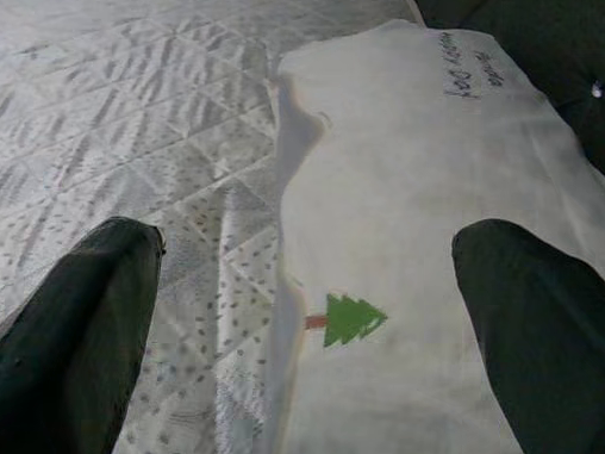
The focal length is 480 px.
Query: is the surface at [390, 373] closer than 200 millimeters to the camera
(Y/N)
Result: N
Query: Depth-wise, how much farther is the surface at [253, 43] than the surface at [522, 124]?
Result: 432 millimeters
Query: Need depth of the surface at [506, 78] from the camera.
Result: 508 millimeters
